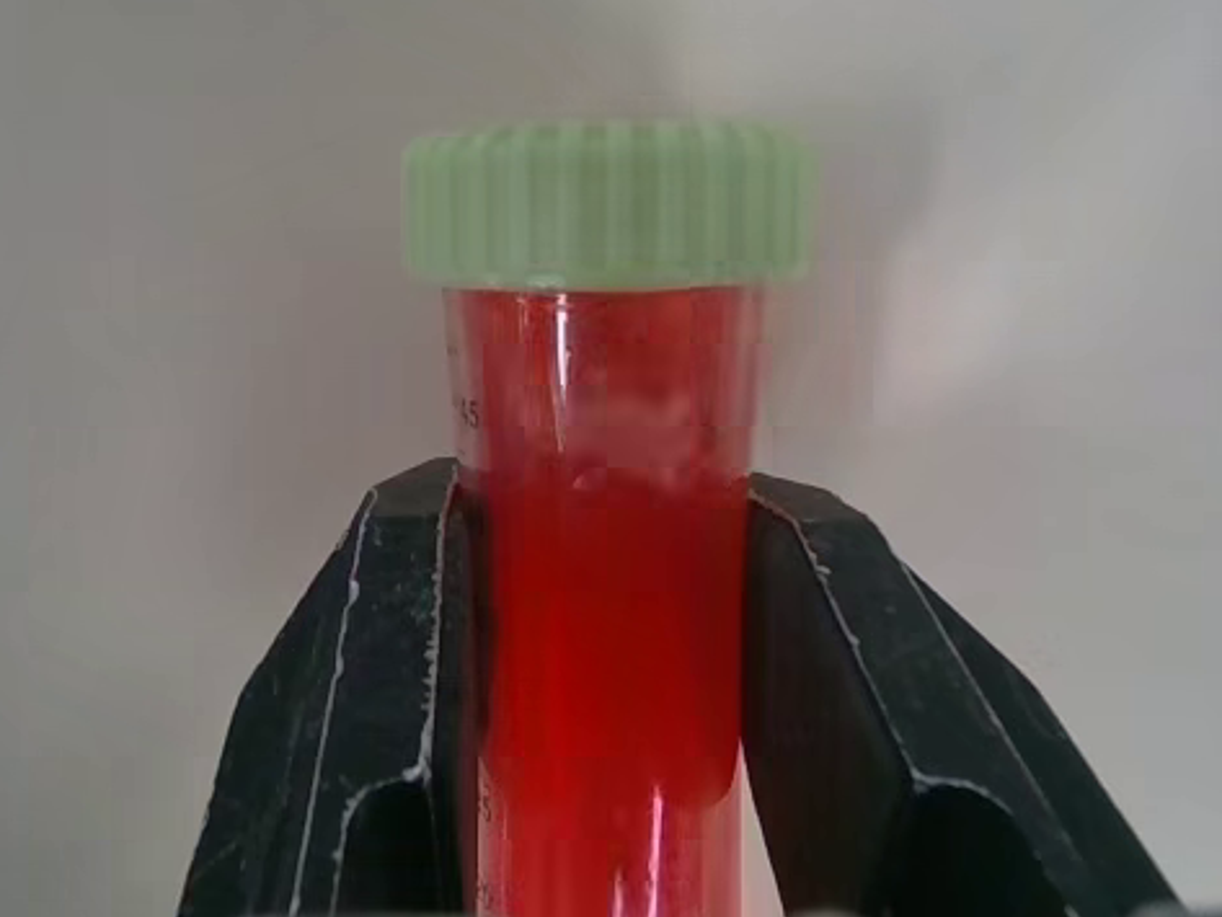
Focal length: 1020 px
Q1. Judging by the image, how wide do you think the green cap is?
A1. 0.5 inches wide.

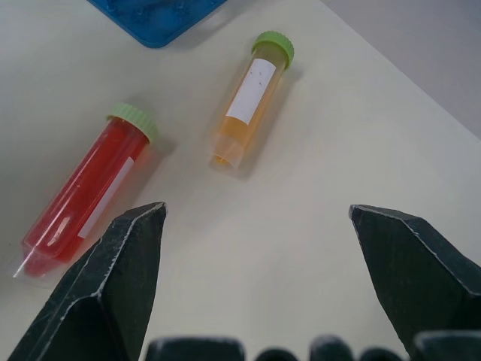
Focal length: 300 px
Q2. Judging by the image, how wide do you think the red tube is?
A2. 1.1 inches wide.

